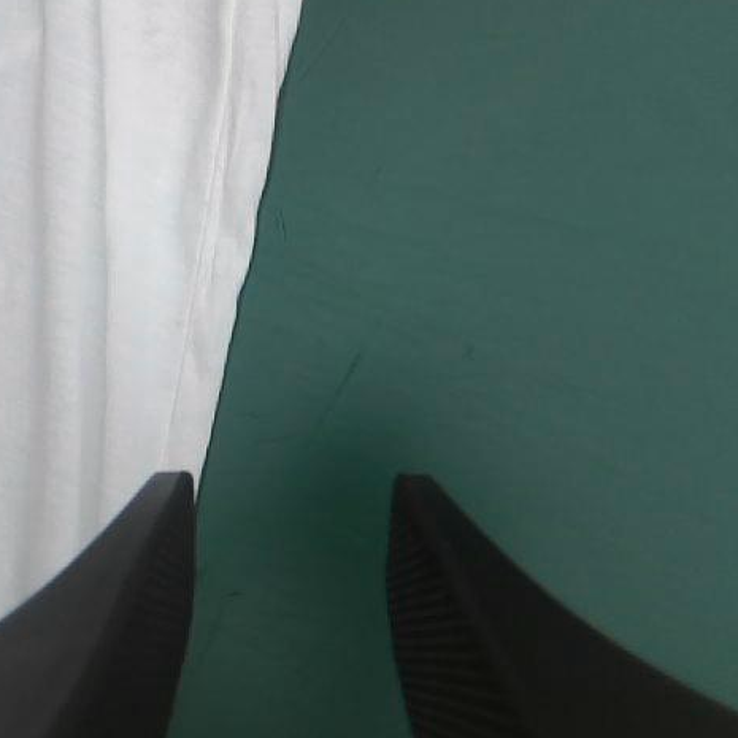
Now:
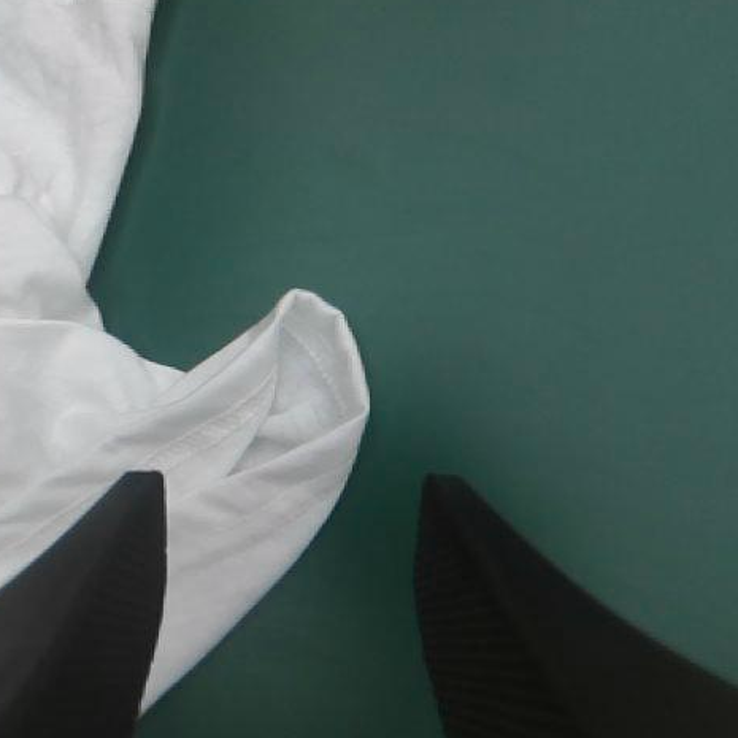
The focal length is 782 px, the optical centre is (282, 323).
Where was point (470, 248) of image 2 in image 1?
out of view
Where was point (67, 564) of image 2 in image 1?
on the gripper
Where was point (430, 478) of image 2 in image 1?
on the gripper
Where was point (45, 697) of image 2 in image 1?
on the gripper
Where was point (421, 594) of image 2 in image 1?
on the gripper
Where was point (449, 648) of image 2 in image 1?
on the gripper
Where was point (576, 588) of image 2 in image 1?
on the gripper
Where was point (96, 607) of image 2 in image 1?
on the gripper
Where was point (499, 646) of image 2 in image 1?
on the gripper
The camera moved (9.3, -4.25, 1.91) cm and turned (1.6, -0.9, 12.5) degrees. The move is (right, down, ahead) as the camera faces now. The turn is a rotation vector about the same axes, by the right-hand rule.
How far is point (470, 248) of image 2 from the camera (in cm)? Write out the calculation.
In image 1: out of view, so can't triangulate
Estimated depth ≈ 22.9 cm
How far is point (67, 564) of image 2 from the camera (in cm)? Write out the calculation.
In image 1: it moves with the camera, so can't triangulate
Estimated depth ≈ 9.0 cm
